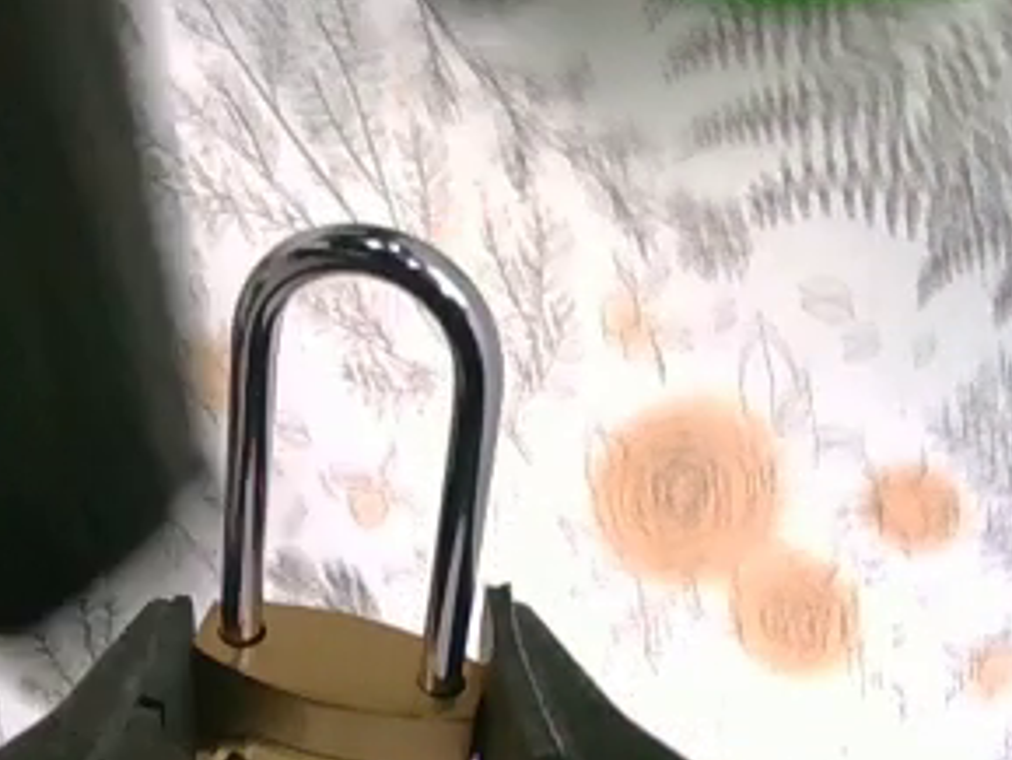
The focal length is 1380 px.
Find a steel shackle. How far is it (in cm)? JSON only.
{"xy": [376, 253], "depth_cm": 12.3}
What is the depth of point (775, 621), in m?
0.338
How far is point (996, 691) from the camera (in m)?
0.337
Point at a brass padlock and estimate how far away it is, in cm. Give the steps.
Position in the image: (330, 716)
Edge pixels: (227, 534), (477, 563)
Size in the image = √((477 − 227)² + (563 − 534)²) = 252 px
Physical size ≈ 2.5 cm
Distance from the camera = focal length × physical size ÷ size in the image = 1380 × 2.5 ÷ 252 = 13.7 cm
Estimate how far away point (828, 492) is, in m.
0.333
